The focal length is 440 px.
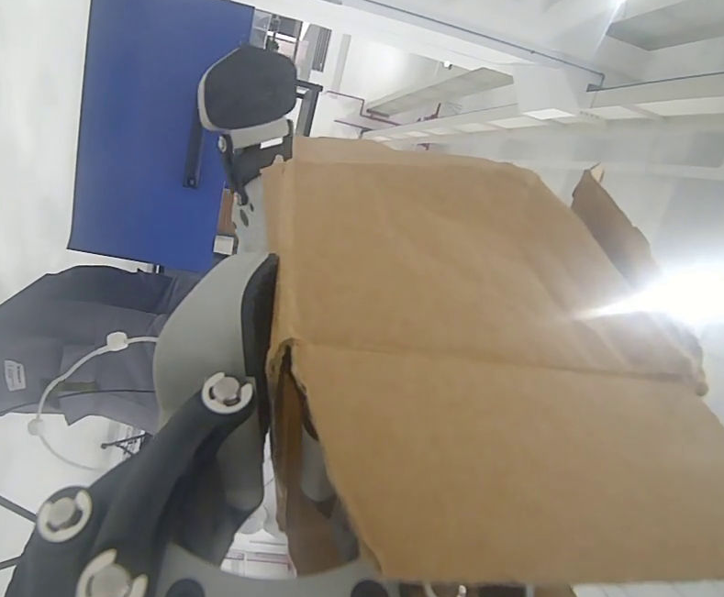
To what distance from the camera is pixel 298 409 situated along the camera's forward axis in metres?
0.086

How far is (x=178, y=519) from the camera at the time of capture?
2.69 inches

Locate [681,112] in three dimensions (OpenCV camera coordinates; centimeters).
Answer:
(348.7, -203.9, 523.8)

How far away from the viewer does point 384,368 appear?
0.087 metres

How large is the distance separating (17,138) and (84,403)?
0.575m

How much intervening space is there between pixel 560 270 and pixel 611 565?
69 millimetres

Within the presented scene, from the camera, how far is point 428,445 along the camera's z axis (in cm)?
7.8

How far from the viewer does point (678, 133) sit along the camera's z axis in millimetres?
5430

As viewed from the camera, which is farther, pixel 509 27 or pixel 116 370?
pixel 509 27

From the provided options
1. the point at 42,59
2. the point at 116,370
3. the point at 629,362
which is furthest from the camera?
the point at 116,370

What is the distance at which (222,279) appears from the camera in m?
0.106

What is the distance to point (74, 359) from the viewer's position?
0.716 m

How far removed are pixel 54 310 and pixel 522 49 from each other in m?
6.834

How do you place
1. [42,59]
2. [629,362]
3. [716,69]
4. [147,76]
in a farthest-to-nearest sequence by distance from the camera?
[716,69]
[147,76]
[42,59]
[629,362]

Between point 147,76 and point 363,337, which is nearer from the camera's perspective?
point 363,337

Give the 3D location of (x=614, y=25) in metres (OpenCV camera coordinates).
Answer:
(2.959, -3.208, 5.492)

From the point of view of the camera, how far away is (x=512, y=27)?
19.946 feet

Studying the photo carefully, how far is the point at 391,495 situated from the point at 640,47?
23.324ft

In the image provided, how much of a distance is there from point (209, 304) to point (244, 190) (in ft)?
0.560

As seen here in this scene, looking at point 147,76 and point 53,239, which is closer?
point 53,239

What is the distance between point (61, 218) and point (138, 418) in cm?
48.4

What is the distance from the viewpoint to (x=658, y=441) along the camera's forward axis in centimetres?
8.9

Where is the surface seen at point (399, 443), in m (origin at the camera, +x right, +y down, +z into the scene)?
(0.006, 0.025, 0.077)
